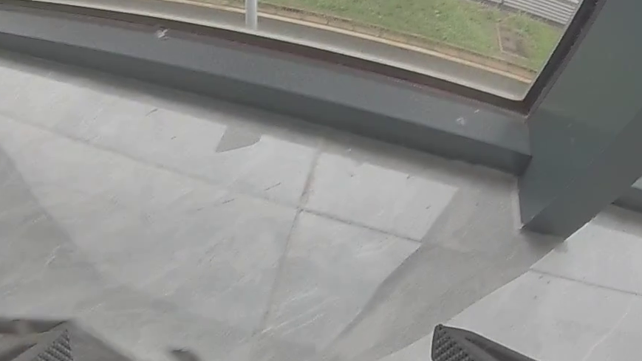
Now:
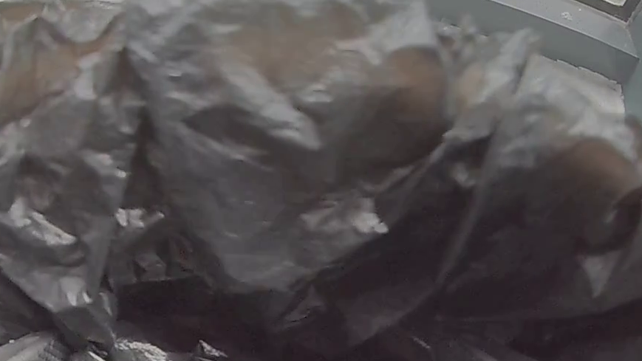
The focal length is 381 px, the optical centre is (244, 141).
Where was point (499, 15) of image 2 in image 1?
[396, 127]
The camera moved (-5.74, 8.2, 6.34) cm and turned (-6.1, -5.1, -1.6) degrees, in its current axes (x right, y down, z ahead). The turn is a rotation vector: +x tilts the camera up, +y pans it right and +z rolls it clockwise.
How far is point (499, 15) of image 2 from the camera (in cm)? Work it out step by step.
In image 1: (396, 127)
Lens distortion: too large to triangulate
Depth by eye ≈ 36.9 cm
